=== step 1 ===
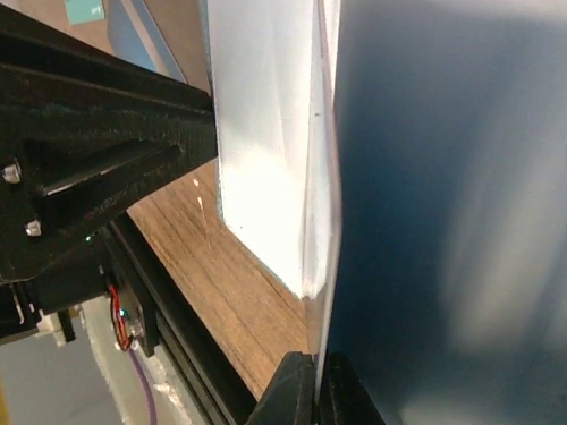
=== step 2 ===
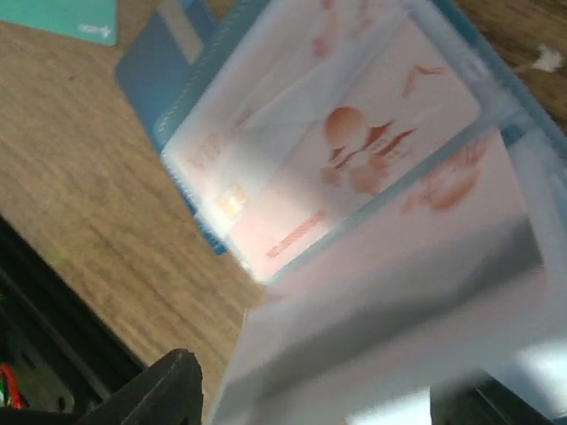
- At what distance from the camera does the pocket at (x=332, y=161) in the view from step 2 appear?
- 120 millimeters
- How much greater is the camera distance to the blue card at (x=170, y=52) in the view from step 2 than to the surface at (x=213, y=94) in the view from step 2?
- 25 millimeters
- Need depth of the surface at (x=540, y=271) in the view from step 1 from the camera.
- 76 millimeters
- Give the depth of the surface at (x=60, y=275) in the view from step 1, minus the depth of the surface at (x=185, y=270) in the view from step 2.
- 178 millimeters
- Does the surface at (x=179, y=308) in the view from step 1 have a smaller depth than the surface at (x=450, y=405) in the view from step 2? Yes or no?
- no
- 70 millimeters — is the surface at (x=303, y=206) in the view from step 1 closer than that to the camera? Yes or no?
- no
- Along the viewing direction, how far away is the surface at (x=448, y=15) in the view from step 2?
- 98 millimeters
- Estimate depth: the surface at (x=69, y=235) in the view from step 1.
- 144 millimeters
